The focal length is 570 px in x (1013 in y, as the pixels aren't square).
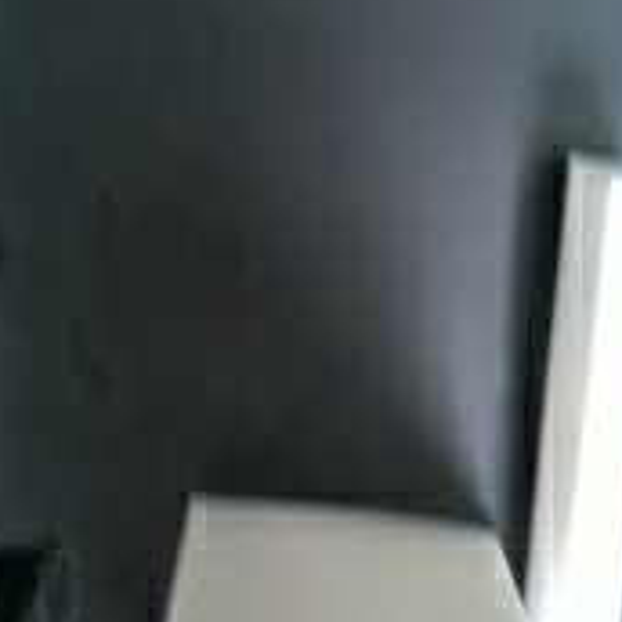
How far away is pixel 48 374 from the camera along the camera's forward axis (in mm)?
214

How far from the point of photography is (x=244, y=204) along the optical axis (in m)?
0.206

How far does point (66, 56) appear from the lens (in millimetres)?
197

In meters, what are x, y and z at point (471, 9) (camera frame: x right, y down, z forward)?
(0.056, -0.059, 0.197)

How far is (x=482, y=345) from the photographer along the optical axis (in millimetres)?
217

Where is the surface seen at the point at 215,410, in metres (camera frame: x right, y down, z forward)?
(-0.036, 0.021, 0.218)

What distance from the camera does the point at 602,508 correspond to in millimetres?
196

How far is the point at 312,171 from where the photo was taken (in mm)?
205

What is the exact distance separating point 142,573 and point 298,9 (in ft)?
0.444

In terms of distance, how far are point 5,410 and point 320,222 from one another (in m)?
0.123

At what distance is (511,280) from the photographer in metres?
0.213

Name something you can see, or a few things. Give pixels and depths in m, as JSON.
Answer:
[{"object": "cabinet", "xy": [334, 602], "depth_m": 0.192}, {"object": "white strip", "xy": [612, 392], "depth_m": 0.190}]

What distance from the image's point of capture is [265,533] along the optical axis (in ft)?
0.699

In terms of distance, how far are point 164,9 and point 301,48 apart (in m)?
0.047

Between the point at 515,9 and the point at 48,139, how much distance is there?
0.540 ft
